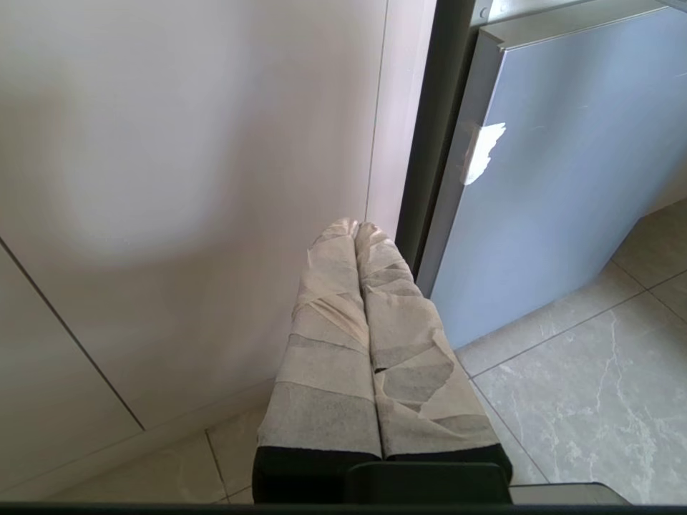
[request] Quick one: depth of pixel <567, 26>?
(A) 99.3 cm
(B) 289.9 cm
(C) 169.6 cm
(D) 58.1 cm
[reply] D
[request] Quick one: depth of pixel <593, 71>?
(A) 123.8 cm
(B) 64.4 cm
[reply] B
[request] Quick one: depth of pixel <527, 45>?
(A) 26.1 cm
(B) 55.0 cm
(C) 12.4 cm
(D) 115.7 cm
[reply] B
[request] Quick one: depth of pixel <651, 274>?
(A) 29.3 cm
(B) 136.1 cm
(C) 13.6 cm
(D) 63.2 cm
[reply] B
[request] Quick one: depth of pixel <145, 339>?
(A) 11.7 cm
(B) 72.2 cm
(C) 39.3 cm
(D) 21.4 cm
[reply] B
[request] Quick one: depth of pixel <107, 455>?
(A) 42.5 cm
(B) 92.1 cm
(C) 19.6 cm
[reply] B
